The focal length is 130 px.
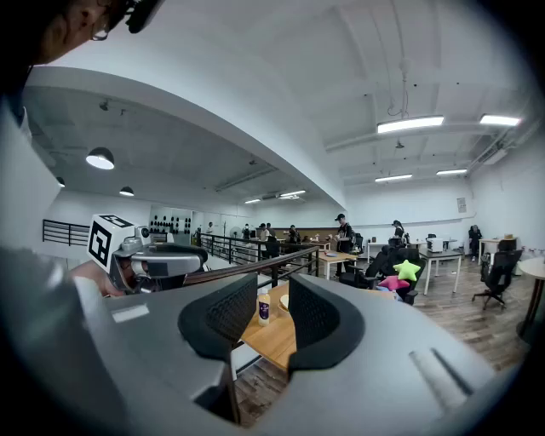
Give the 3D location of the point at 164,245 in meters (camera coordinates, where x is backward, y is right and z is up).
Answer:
(-0.182, -0.188, -0.058)

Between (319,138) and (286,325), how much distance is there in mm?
3645

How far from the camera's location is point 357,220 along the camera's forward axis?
5.015m

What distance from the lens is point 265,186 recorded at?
6059 millimetres

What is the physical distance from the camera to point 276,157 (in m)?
1.490

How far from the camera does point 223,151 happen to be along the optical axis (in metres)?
3.428

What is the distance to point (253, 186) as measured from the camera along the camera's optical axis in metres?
6.161

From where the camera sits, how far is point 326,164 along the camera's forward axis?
3113 millimetres

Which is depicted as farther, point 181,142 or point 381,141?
point 181,142

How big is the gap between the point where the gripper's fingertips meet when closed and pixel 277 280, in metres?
1.377

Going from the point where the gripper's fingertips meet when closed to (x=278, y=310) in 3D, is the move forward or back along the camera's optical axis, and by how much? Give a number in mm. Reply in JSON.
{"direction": "forward", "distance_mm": 625}

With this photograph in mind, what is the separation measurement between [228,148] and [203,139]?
2.437ft

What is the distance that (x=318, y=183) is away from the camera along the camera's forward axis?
2386 mm

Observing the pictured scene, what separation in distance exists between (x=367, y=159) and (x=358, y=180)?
4.548 ft

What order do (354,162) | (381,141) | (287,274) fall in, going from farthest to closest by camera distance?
(354,162), (381,141), (287,274)

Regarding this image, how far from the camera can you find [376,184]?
14.754 ft

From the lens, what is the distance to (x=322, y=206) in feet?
19.910

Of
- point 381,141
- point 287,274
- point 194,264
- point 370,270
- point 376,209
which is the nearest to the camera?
point 194,264

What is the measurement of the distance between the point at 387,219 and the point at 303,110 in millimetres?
5031

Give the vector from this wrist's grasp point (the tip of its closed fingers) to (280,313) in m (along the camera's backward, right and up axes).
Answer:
(-0.580, 0.056, -0.587)

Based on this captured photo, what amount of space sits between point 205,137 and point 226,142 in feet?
1.788

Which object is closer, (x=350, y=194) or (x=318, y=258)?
(x=318, y=258)

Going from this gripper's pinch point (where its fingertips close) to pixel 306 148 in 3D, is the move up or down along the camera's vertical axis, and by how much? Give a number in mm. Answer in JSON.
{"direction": "up", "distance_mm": 1208}

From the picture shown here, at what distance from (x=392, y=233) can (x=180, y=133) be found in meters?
7.718

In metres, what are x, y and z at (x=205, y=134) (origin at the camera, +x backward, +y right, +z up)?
(-2.654, -1.642, 1.913)

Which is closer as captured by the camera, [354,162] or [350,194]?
[354,162]

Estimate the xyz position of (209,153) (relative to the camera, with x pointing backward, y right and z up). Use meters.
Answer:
(-3.496, -1.915, 1.786)
